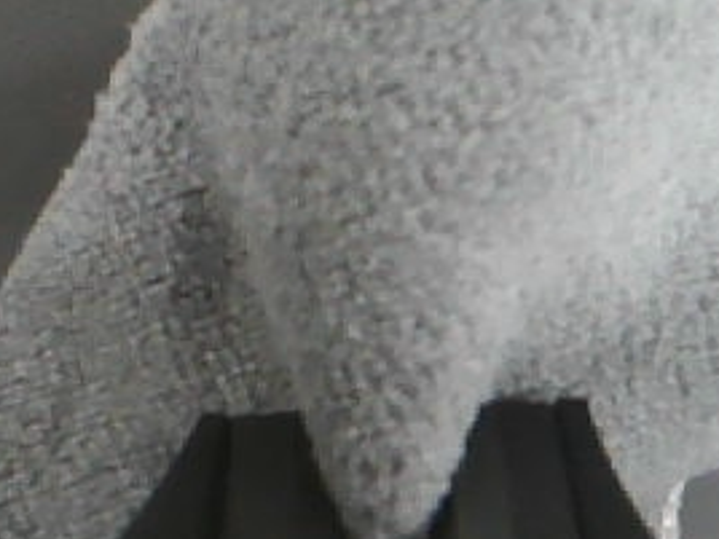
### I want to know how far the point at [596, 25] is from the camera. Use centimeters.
11.5 centimeters.

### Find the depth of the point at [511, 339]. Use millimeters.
114 millimeters.

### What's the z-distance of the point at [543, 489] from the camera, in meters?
0.098 meters.

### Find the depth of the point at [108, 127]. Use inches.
5.4 inches.

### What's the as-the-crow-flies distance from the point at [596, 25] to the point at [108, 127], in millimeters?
52 millimeters.

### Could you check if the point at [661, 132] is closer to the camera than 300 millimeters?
Yes.

